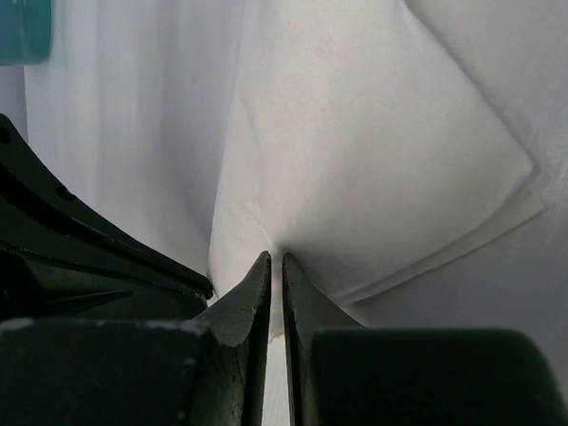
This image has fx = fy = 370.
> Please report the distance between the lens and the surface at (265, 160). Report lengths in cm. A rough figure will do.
16 cm
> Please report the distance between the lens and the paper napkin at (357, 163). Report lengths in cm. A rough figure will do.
13 cm
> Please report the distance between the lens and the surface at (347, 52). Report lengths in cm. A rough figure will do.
13 cm
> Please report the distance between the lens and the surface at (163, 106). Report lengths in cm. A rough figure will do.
23 cm
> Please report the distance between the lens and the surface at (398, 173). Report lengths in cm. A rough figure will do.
12 cm
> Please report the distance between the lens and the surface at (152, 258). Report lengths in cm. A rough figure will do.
17 cm
